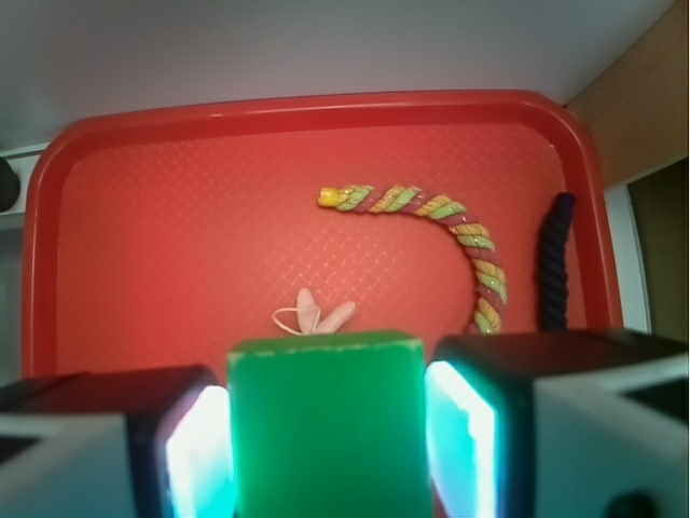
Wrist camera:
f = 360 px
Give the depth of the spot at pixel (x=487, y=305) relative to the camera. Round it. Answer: 0.22m.
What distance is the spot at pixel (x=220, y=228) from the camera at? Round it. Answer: 0.24m.
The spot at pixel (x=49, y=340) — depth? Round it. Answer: 0.23m.
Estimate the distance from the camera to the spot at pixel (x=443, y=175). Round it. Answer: 0.25m.
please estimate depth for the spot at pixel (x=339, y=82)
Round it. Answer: 0.23m.
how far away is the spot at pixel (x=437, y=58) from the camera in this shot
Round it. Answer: 0.22m.
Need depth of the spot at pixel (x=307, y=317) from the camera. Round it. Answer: 0.22m.
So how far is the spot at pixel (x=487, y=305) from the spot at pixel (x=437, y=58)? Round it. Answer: 0.16m.
